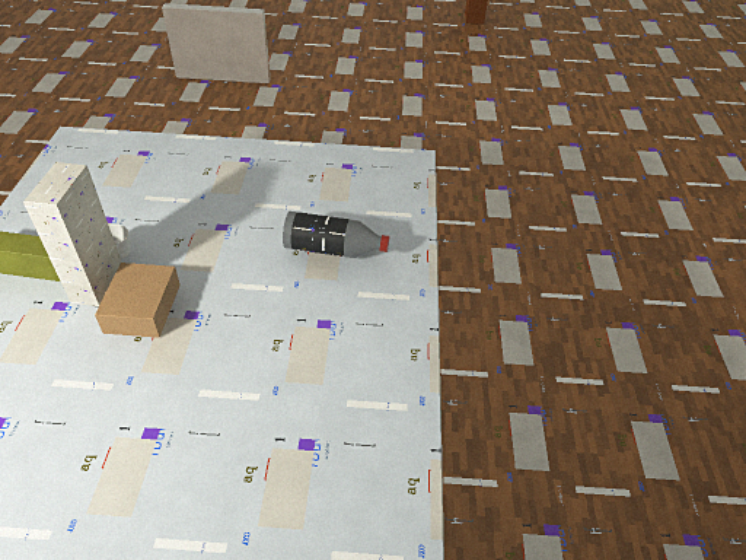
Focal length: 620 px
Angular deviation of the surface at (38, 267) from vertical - 0 deg
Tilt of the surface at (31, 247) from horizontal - 2 deg
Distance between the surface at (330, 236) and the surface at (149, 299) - 31.9 cm
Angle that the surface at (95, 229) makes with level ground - 90 deg
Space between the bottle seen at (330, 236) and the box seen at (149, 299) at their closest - 19.0 cm
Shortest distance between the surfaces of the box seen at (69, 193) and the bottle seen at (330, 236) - 28.4 cm
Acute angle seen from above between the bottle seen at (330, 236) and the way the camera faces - 82 deg
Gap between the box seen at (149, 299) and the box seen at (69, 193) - 2.3 cm
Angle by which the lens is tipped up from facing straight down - 44 deg
